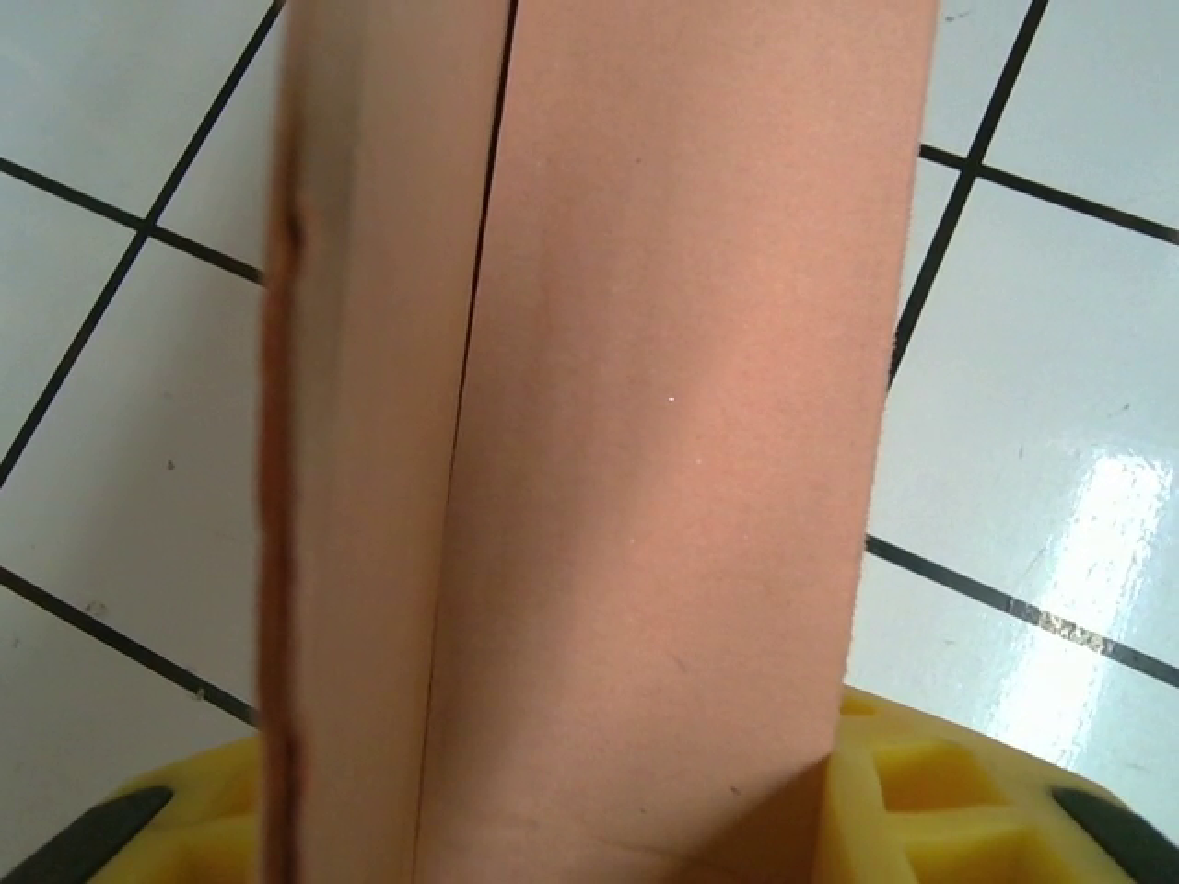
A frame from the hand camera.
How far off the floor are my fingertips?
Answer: 7.7 centimeters
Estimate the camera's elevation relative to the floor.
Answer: 17.5 centimeters
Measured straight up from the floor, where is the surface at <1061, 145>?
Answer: 0.0 centimeters
